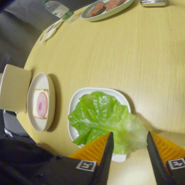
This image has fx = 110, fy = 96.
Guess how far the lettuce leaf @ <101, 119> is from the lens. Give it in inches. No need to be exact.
7
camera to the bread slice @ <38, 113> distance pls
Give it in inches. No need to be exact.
13
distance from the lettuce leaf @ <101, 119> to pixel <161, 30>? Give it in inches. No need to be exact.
10
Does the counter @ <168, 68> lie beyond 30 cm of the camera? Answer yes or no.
No
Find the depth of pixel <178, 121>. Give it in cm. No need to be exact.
12
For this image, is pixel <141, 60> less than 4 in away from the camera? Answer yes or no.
No
